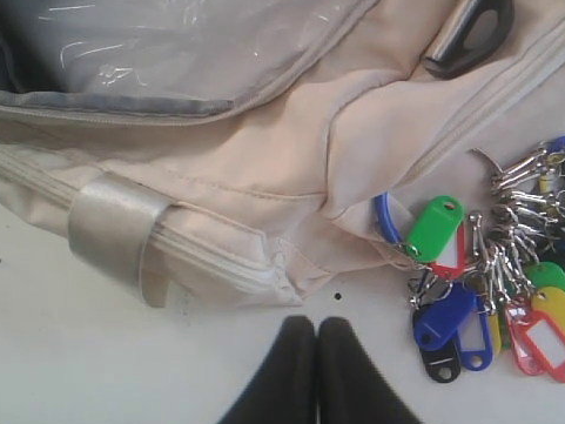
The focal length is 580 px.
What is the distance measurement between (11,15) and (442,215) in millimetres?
312

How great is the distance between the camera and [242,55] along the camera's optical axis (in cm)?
37.6

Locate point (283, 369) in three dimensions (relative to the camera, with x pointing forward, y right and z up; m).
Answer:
(0.094, 0.000, -0.026)

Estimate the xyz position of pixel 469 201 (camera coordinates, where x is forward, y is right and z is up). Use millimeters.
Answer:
(358, 117, 7)

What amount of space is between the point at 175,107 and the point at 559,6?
0.579 feet

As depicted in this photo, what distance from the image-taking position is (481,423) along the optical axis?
34.4cm

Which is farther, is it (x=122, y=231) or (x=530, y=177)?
(x=530, y=177)

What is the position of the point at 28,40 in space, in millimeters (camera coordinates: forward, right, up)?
(395, -168, 114)

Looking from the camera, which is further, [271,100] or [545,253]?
[545,253]

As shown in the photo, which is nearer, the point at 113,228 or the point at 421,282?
the point at 113,228

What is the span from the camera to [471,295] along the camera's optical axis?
1.155ft

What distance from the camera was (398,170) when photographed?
0.768ft

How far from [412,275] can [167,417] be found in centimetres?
17.8

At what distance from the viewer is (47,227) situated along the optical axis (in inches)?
11.44

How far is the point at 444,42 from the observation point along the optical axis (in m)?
0.241

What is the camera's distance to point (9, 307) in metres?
0.396

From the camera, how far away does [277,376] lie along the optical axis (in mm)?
92

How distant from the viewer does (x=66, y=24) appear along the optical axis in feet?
1.293

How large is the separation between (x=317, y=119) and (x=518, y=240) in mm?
182

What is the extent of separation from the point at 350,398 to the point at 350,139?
0.157 m

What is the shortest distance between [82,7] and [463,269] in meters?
0.302
